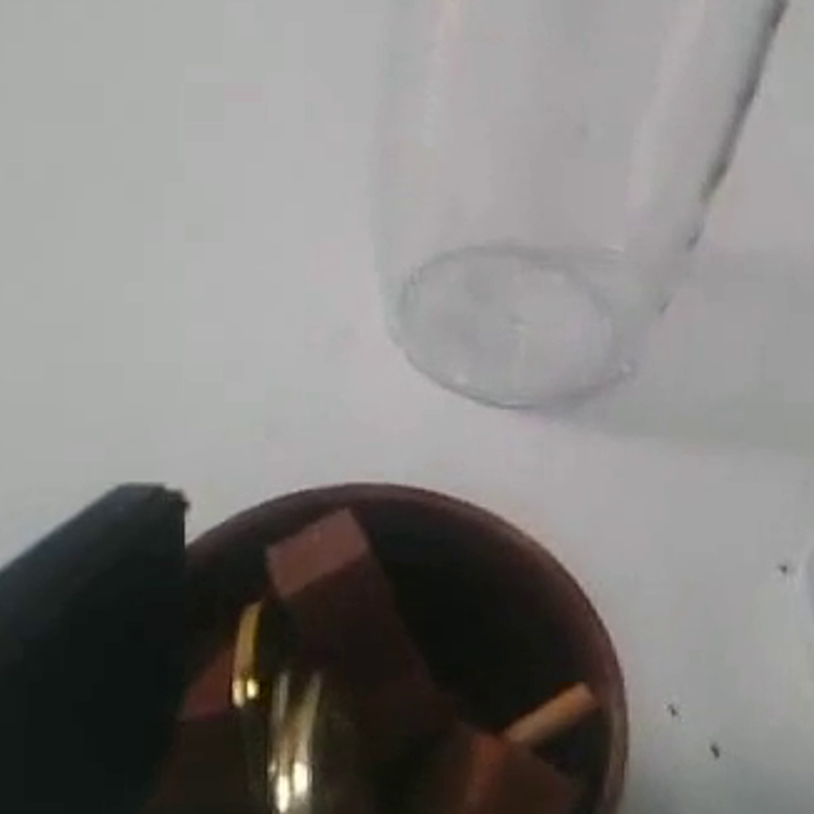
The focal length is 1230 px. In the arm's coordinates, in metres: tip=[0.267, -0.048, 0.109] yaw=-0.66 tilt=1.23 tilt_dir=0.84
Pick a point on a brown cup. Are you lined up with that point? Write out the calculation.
Brown cup: at (503, 625)
Where the gripper would land if lowered straight down: (467, 795)
Error right in the picture ≈ 0.006 m
Error up in the picture ≈ 0.034 m
Picture right, in the arm's axes = (cos(yaw), sin(yaw)) = (cos(-0.66), sin(-0.66)) = (0.790, -0.613)
Picture up, in the arm's axes = (-sin(yaw), cos(yaw)) = (0.613, 0.790)
Move = error right · picture right + error up · picture up = 0.006 · (0.790, -0.613) + 0.034 · (0.613, 0.790) = (0.026, 0.023) m
New position = tip + move = (0.267, -0.048) + (0.026, 0.023) = (0.293, -0.025) m
Length of the move = √(0.026² + 0.023²) = 0.035 m
Lined up (within 0.02 m)? 0.035 ≥ 0.02, so no
